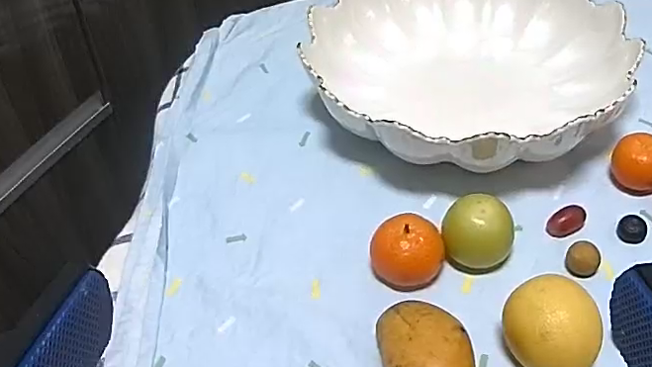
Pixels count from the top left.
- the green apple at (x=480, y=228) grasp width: 4.6 cm
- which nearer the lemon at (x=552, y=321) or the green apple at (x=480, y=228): the lemon
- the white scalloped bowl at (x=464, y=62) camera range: 56.3 cm
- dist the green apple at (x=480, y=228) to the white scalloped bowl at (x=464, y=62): 23.0 cm
